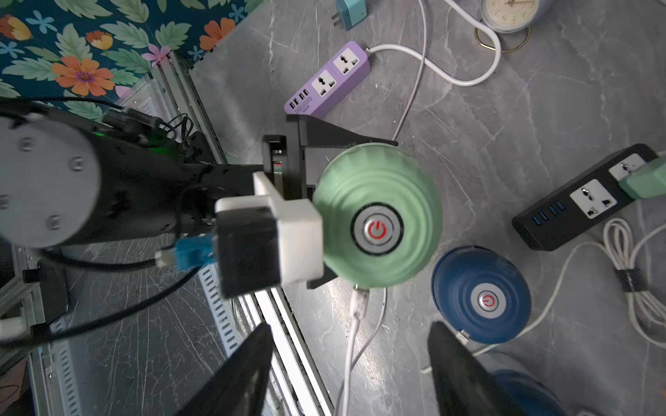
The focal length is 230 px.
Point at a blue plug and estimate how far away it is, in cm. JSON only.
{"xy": [192, 252], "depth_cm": 10.4}
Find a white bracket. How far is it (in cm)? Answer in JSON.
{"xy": [299, 230], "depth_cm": 10.6}
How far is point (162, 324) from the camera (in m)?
0.44
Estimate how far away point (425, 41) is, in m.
0.38
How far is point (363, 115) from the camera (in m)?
0.40
